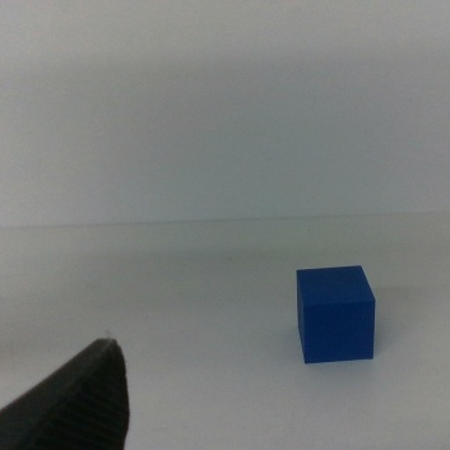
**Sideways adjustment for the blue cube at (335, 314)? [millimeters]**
right 36 millimeters

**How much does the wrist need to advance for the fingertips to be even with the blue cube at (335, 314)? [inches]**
9.8 inches

